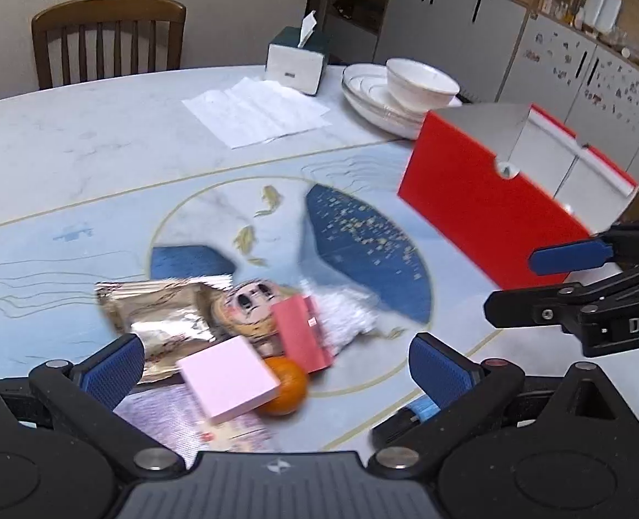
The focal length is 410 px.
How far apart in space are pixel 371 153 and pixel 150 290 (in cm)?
35.7

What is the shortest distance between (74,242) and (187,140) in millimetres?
201

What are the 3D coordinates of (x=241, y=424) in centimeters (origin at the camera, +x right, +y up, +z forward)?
(-3.9, -8.7, 20.3)

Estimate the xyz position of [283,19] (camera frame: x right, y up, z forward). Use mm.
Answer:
(-110, 848, 1284)

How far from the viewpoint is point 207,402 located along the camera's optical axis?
0.197 m

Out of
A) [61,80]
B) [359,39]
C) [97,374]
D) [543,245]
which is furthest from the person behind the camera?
[359,39]

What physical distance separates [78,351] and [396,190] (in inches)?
14.50

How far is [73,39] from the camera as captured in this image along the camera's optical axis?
2.974ft

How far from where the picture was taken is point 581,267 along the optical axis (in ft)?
0.748

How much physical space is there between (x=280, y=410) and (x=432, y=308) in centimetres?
17.3

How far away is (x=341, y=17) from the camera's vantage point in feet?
9.021

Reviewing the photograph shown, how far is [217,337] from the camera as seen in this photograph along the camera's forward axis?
0.237 m

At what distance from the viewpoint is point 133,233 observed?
0.333m

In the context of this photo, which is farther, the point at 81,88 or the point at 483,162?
the point at 81,88

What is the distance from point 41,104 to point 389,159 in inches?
19.34

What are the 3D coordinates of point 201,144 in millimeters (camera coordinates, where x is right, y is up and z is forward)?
(-136, 133, 453)

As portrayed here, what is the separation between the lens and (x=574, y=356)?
1.127ft

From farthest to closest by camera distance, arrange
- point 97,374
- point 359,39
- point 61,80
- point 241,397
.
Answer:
point 359,39 > point 61,80 > point 241,397 > point 97,374

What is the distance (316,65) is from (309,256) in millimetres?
360

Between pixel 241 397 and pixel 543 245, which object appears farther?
pixel 543 245

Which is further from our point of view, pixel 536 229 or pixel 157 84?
pixel 157 84

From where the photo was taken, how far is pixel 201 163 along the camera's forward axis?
1.394ft

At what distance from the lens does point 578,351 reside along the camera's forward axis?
0.349m
